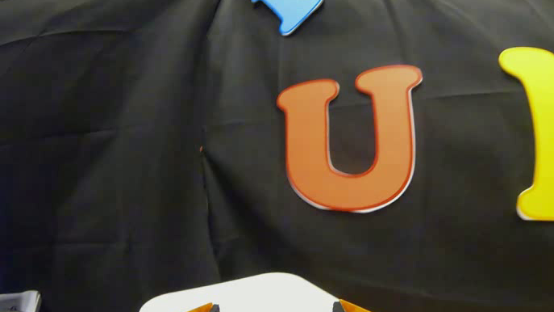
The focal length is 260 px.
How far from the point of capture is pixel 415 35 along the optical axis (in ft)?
1.24

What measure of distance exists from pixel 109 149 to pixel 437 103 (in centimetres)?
77.0

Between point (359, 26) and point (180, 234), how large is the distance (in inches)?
28.83

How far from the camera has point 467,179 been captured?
1.008 feet

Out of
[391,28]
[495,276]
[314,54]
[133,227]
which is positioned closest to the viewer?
[495,276]

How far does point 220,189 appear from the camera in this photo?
0.67 meters

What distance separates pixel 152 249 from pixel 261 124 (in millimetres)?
486

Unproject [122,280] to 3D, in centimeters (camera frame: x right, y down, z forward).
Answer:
(-46.3, 38.1, 57.1)

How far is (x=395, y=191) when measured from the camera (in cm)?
38.4

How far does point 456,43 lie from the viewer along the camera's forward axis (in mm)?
322

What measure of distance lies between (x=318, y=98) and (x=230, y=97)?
26.7cm

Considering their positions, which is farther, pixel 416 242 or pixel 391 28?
pixel 391 28

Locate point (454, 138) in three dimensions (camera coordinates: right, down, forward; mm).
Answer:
(267, -44, 327)

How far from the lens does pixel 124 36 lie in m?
0.64

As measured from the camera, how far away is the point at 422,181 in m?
0.36

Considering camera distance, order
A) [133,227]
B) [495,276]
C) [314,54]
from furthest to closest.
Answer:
[133,227], [314,54], [495,276]

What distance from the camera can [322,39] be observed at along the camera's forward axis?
515 millimetres

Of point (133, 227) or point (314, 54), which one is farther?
point (133, 227)

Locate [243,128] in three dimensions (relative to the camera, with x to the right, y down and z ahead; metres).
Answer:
(-0.080, -0.077, 0.628)

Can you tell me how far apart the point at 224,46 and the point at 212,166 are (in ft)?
1.33

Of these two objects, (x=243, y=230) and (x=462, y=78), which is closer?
(x=462, y=78)

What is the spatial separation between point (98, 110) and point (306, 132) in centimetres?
59.7

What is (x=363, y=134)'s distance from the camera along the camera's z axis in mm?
434
